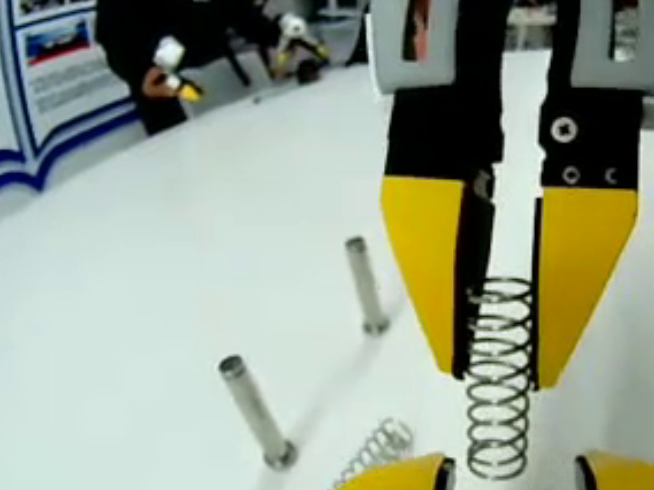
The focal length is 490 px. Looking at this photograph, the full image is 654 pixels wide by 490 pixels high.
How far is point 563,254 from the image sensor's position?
91 mm

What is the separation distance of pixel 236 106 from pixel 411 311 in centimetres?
115.4

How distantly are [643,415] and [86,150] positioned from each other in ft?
8.536

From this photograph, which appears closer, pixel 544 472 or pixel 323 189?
pixel 544 472

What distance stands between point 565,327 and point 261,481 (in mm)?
168

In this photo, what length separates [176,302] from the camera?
0.381m

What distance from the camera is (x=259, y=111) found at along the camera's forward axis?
1.162 metres

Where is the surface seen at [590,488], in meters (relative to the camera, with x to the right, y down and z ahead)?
(0.049, 0.051, 0.079)

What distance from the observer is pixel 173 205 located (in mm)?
611

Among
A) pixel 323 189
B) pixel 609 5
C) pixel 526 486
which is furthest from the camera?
pixel 323 189

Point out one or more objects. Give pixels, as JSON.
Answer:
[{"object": "spring", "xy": [500, 380]}]

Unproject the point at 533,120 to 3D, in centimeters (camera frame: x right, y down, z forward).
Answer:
(27.7, -17.4, 61.2)

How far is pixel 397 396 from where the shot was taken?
234 millimetres

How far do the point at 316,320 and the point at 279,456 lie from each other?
11.3 cm

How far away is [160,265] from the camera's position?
45.5 cm

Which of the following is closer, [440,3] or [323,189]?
[440,3]

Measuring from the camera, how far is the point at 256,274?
0.389m

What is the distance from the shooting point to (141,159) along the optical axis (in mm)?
971
